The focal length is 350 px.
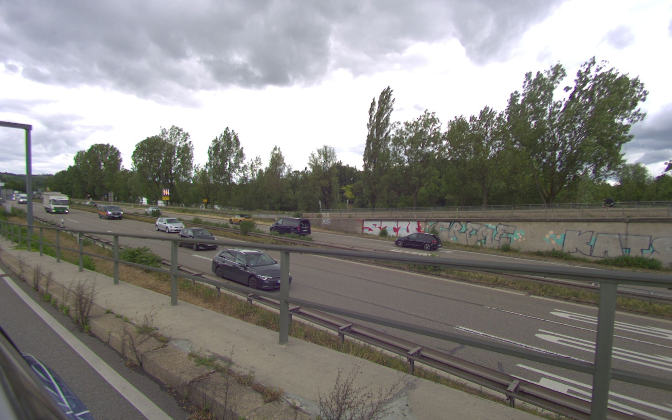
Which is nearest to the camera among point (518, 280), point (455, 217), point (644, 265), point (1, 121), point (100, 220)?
point (518, 280)

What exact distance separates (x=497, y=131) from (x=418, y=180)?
10170 mm

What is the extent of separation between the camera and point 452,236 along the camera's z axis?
3427 cm

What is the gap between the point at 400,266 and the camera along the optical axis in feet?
68.8

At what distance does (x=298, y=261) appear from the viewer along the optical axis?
22.5m

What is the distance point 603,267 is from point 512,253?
635 centimetres

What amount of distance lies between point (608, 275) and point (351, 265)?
16.2m

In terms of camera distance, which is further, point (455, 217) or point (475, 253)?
point (455, 217)

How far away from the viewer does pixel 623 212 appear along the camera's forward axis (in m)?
30.7

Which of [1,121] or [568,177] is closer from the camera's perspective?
[1,121]

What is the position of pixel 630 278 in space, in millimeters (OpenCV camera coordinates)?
(18440, 4142, 21472)

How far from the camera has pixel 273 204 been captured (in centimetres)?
7392

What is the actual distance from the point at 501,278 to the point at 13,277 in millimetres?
18788

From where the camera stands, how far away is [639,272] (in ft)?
76.6

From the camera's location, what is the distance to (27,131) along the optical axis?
917 inches

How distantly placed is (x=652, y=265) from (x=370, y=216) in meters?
29.7

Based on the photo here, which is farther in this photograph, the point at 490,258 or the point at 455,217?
the point at 455,217

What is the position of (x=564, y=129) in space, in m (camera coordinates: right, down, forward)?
(25.92, -8.53, 38.71)

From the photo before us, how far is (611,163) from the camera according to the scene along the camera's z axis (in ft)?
122

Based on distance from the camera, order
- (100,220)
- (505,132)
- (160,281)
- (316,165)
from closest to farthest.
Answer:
(160,281)
(505,132)
(100,220)
(316,165)

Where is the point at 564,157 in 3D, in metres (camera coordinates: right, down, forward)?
(25.81, -5.52, 38.53)

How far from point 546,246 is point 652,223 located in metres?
6.73

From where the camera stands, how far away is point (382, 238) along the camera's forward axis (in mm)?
38145
